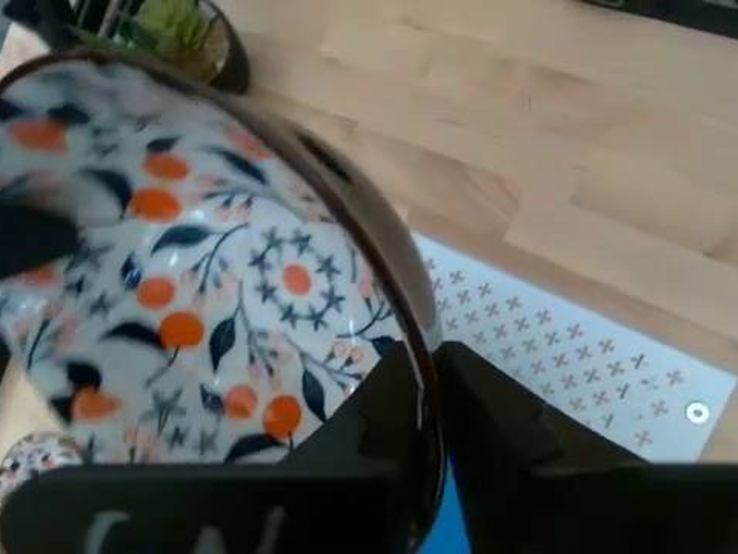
How far does the camera sit from point (9, 151)? (Unit: cm) Just the number.
Answer: 12.3
Estimate depth: point (617, 83). (Unit: cm) Just the number.
Answer: 37.0
depth of point (715, 48)
(Unit: cm) Just the number.
Answer: 34.9
Of point (123, 153) and point (305, 71), which is a longer way from the camera?
Answer: point (305, 71)
